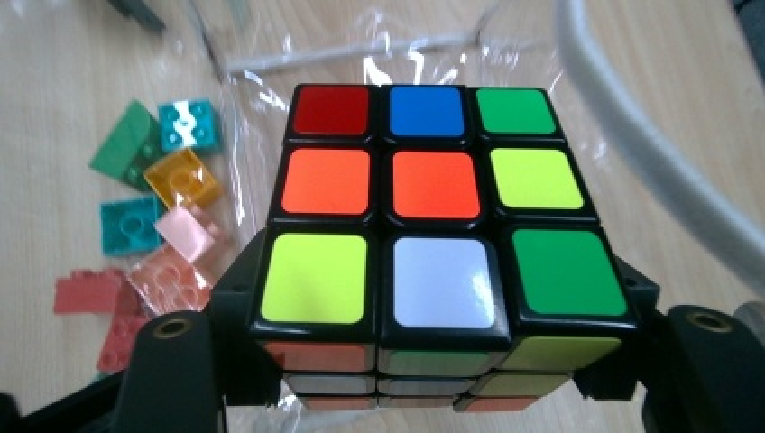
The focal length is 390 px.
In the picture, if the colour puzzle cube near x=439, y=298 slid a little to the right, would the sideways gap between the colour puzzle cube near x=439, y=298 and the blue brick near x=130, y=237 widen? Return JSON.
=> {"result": "yes"}
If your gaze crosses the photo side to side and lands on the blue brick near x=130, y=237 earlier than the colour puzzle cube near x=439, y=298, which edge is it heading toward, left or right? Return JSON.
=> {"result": "right"}
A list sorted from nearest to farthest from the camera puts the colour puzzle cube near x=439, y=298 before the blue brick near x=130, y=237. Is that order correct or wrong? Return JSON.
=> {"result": "correct"}
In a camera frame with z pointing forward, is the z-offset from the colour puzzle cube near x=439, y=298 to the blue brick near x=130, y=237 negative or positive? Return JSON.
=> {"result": "positive"}
